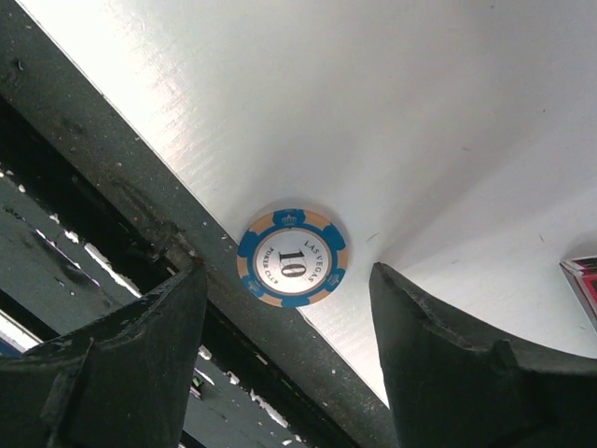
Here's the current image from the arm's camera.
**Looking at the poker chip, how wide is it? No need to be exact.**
approximately 40 mm

